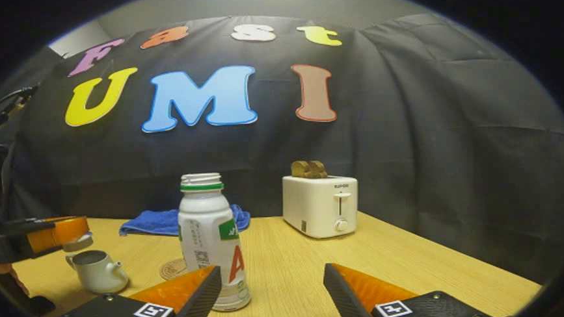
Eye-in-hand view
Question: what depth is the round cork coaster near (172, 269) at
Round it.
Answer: 24 cm

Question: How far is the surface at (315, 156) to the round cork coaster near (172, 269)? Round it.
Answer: 54 cm

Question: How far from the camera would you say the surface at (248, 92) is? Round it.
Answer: 63 cm

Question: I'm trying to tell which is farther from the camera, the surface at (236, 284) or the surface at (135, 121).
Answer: the surface at (135, 121)

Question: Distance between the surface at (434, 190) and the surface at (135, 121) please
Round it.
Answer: 100 cm

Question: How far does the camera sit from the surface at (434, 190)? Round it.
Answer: 52 cm

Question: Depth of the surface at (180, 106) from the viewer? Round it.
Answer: 59 cm

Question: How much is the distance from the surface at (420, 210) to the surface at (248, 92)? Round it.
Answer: 69 cm

